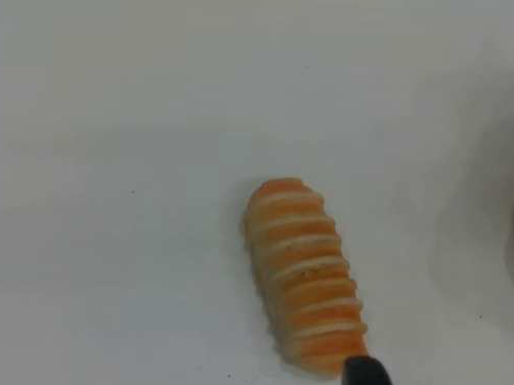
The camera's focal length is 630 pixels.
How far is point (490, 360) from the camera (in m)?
0.416
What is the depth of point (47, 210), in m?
0.418
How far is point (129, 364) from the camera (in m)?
0.378
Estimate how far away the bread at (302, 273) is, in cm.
39.5
